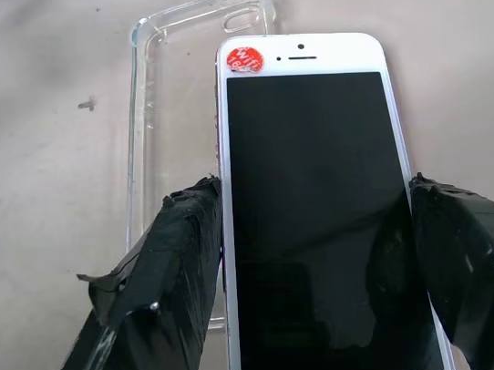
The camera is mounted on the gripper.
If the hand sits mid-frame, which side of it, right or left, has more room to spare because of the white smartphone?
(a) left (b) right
(a)
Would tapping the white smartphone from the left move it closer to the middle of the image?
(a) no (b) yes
(a)
